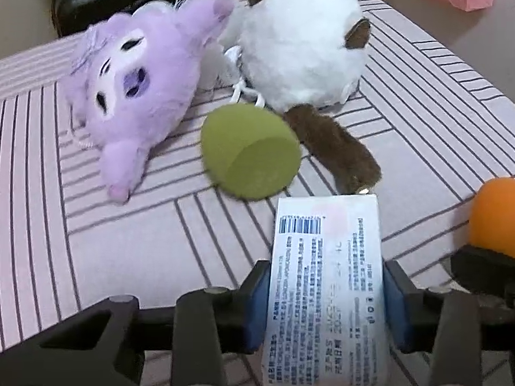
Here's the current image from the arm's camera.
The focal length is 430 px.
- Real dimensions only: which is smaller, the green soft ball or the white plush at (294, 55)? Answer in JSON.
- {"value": "green soft ball"}
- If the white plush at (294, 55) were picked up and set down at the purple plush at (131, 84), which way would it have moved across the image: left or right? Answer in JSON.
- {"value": "left"}
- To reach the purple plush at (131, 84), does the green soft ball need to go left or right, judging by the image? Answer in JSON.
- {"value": "left"}
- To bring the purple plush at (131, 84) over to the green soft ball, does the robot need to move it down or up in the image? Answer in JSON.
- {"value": "down"}
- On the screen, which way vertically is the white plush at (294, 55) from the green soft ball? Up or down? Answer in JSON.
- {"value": "up"}
